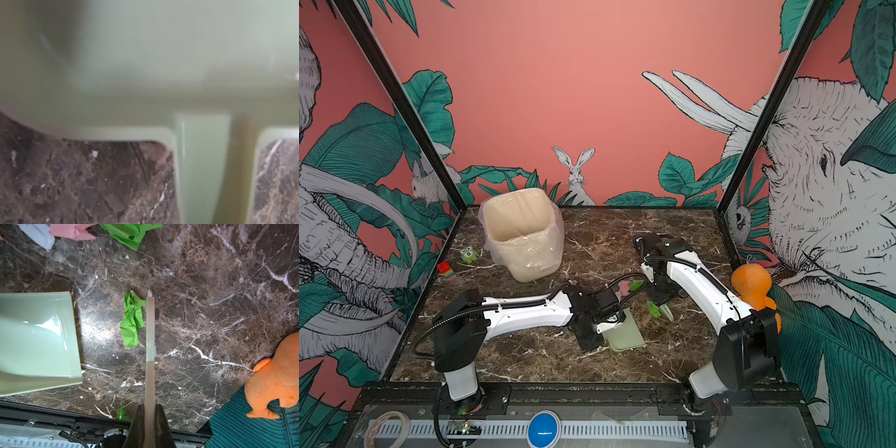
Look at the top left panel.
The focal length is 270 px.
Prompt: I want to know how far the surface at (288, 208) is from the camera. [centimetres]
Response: It's 12.9 centimetres away.

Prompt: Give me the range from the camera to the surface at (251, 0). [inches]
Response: The camera is 2.9 inches from the surface at (251, 0).

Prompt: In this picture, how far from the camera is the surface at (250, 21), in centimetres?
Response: Somewhere near 7.6 centimetres.

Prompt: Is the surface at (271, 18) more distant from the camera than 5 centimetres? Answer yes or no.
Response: yes

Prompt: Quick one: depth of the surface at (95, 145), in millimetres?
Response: It's 129 millimetres away.

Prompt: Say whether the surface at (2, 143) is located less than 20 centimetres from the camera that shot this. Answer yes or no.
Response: yes

